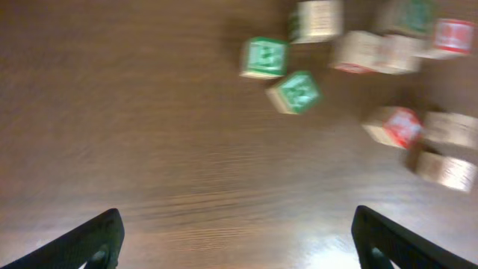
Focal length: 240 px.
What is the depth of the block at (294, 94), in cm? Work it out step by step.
True size ≈ 3.4 cm
Edges: (285, 79), (305, 110)
Apparent size = sqrt((305 - 285)^2 + (110 - 79)^2) = 37 px
Depth = focal length * true size / apparent size = 240 * 3.4 / 37 = 22.1 cm
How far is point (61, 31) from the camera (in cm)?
21.5
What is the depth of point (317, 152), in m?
0.263
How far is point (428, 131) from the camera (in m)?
0.281
